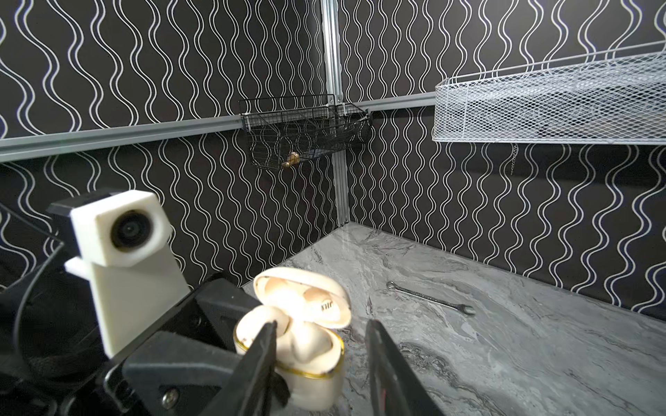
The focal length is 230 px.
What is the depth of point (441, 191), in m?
0.665
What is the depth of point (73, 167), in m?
0.409
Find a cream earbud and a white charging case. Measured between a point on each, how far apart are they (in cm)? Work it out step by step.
Cream earbud: pixel (310, 340), depth ≈ 9.5 cm
White charging case: pixel (304, 299), depth ≈ 11.3 cm
Difference across the image ≈ 1.0 cm
Depth difference = 11.3 - 9.5 = 1.8 cm
Straight-line distance = sqrt(difference across the image^2 + depth difference^2) = sqrt(1.0^2 + 1.8^2) = 2.1 cm
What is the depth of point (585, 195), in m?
0.466
